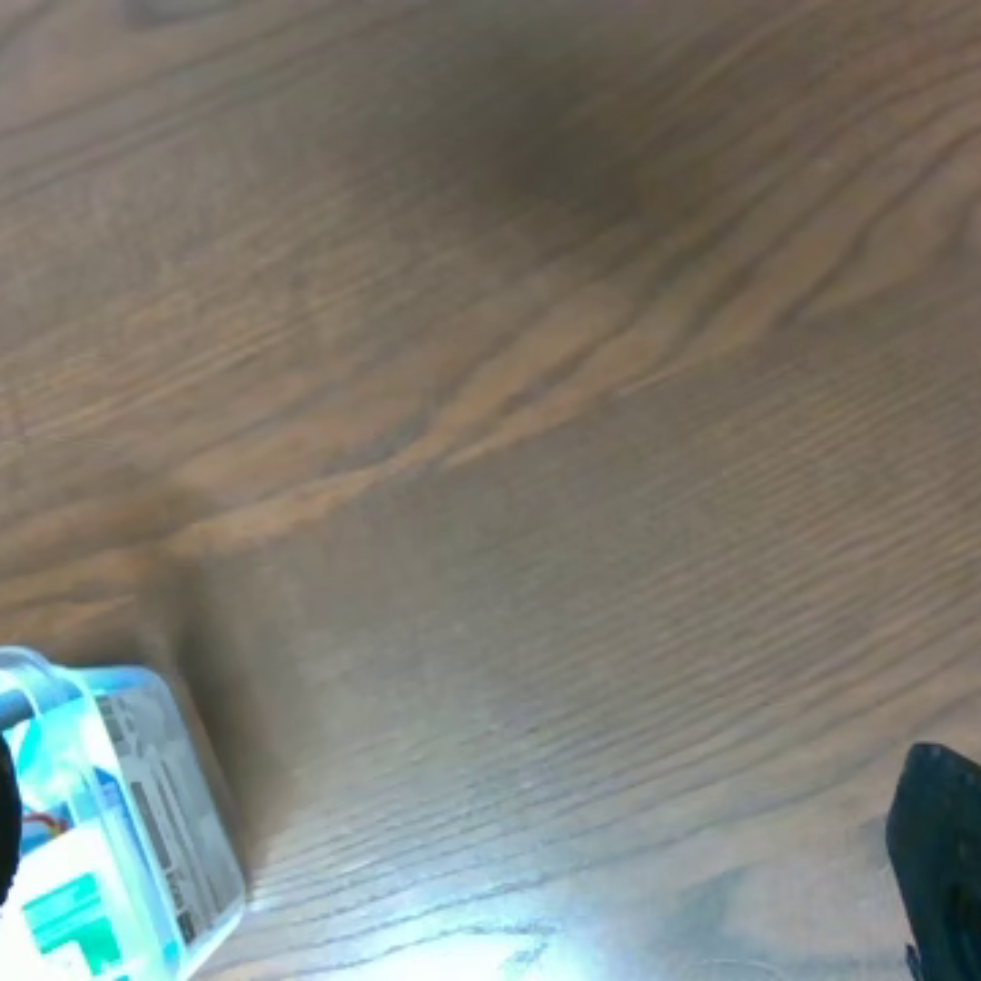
the container at (x=148, y=715) left-right relation to gripper:
left
the container at (x=148, y=715) along-axis offset from the fingertips:
20 cm
